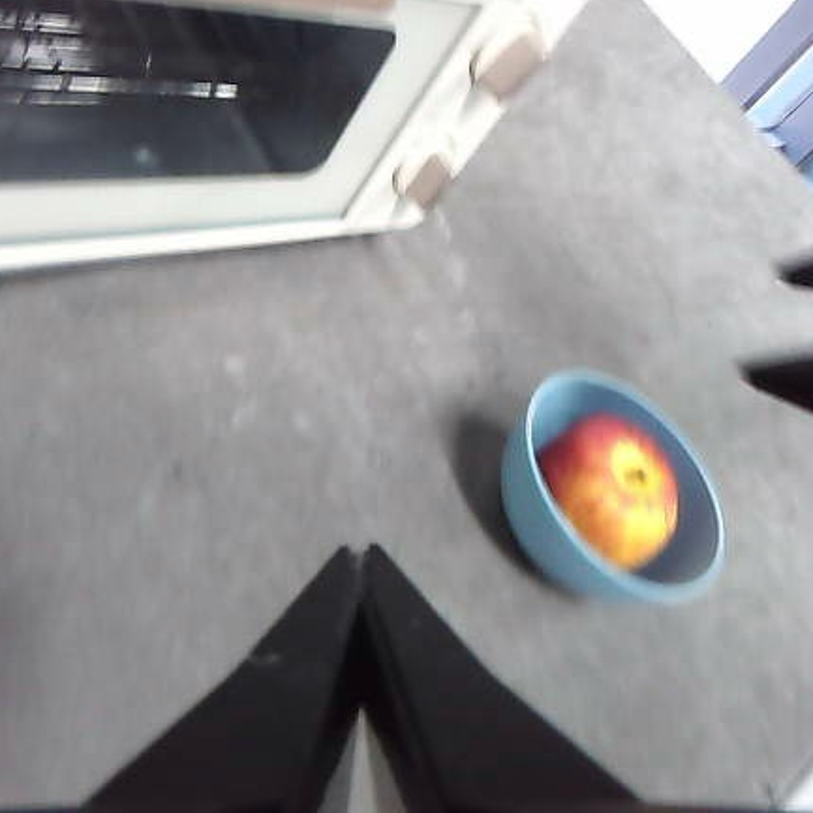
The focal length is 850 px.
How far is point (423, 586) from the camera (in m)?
0.40
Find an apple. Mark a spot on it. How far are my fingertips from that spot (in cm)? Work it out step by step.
Where the fingertips would meet: pixel (368, 568), depth ~ 12.3 cm
Apple: pixel (603, 470), depth ~ 41.6 cm
Forward = object depth - fingertip depth = 41.6 - 12.3 = 29.3 cm
Right of the fingertips ~ 11.7 cm
Down from the fingertips ~ 2.3 cm
Straight-line distance = sqrt(forward**2 + right**2 + down**2) = sqrt(29.3**2 + 11.7**2 + 2.3**2) = 31.6 cm
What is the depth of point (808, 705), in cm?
48.1
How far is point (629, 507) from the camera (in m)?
0.41
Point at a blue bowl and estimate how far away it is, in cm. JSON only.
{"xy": [682, 569], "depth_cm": 42.7}
